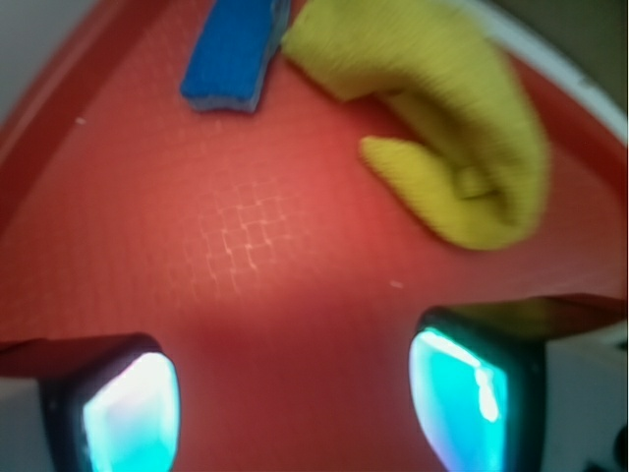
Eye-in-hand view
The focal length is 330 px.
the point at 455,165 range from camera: 12.9 cm.
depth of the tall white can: Not in this picture.
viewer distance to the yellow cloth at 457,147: 12.3 cm.
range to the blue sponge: 13.1 cm.
